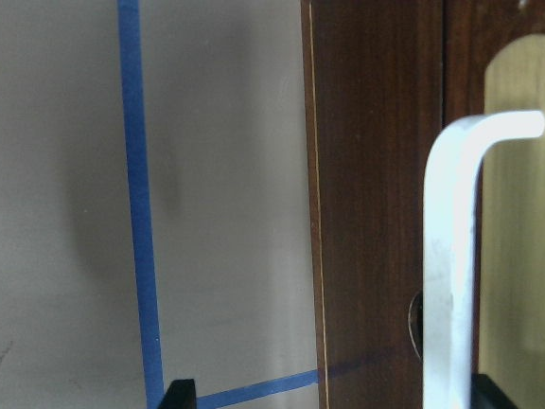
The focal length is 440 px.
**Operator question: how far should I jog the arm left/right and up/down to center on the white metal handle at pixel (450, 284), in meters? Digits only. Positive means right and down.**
[+0.031, -0.047]

